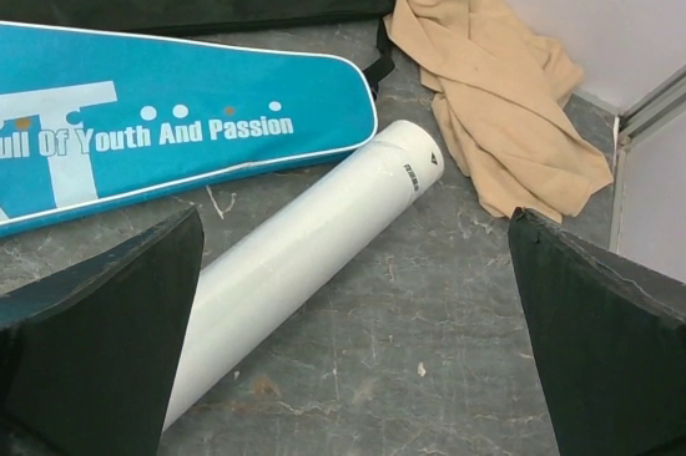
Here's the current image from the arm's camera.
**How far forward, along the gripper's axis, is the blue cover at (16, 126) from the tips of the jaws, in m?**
0.182

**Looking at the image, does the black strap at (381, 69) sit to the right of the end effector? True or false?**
true

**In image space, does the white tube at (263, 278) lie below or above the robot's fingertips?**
below

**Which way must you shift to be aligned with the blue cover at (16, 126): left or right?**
left

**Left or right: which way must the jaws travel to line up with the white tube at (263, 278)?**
left

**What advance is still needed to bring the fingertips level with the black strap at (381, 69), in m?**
0.322

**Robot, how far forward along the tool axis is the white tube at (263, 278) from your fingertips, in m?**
0.086

